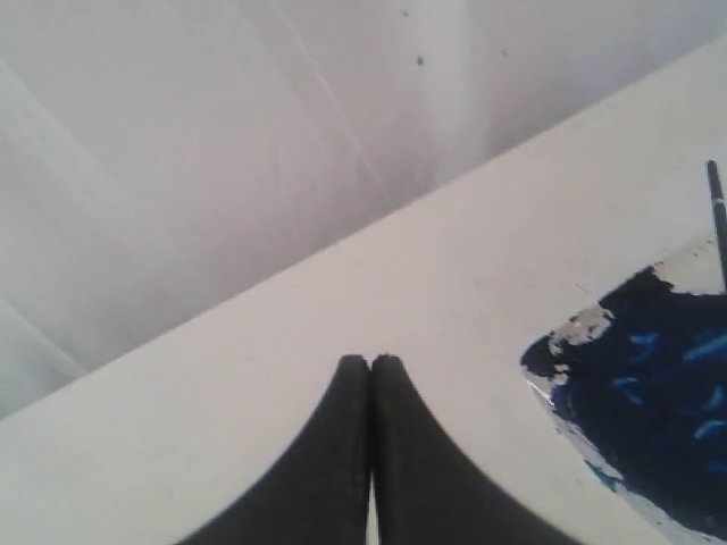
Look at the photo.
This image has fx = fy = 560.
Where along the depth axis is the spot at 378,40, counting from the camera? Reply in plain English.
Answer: The scene depth at the spot at 378,40 is 72.4 centimetres.
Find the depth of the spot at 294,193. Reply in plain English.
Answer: Judging by eye, the spot at 294,193 is 80.5 centimetres from the camera.
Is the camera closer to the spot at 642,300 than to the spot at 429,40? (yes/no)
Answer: yes
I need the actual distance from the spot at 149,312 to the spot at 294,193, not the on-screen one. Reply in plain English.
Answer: The actual distance between the spot at 149,312 and the spot at 294,193 is close to 28.8 centimetres.
